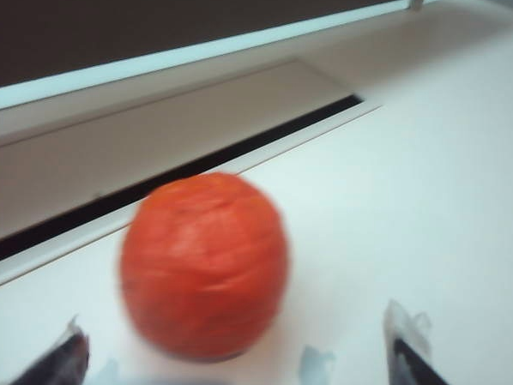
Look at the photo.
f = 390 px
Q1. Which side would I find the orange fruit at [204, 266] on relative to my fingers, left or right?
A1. Left

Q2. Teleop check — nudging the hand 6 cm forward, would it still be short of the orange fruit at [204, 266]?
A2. No

